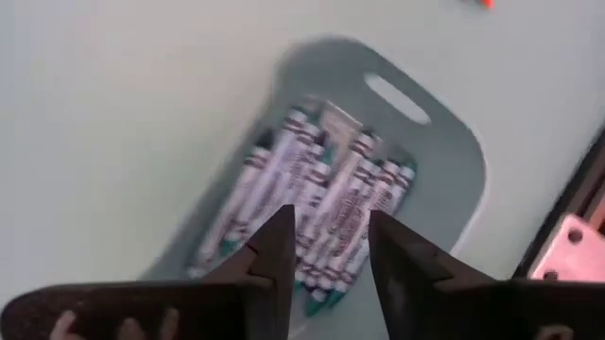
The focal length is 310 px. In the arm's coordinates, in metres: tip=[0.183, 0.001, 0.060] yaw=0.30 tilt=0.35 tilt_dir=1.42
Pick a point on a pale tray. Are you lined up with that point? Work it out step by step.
Pale tray: at (431, 156)
Going straight down, the gripper lands at: (313, 205)
Offset right in the picture ~ 0.067 m
Offset up in the picture ~ 0.025 m
Picture right, in the arm's axes = (cos(yaw), sin(yaw)) = (cos(0.30), sin(0.30)) = (0.955, 0.296)
Picture up, in the arm's axes = (-sin(yaw), cos(yaw)) = (-0.296, 0.955)
Move = offset right * picture right + offset up * picture up = 0.067 * (0.955, 0.296) + 0.025 * (-0.296, 0.955) = (0.057, 0.044) m
New position = tip + move = (0.183, 0.001) + (0.057, 0.044) = (0.240, 0.045) m
Distance to move = sqrt(0.057**2 + 0.044**2) = 0.072 m
Lined up (within 0.02 m)? 0.072 >= 0.02, so no
